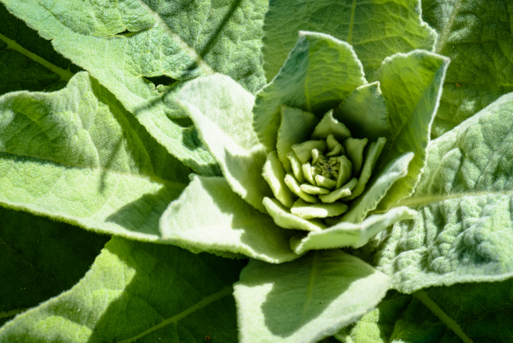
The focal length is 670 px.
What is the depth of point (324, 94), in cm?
41.0
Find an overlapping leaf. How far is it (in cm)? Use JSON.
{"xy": [223, 224], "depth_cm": 38.4}
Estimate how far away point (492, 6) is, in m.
0.445
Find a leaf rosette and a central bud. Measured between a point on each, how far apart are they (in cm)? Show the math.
Leaf rosette: pixel (307, 152), depth ≈ 41.2 cm
Central bud: pixel (316, 171), depth ≈ 40.7 cm
Gap across the image ≈ 1.3 cm
Depth gap = 41.2 - 40.7 = 0.5 cm
Total distance = √(gap across the image² + depth gap²) = √(1.3² + 0.5²) = 1.4 cm
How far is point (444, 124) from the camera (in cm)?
47.3
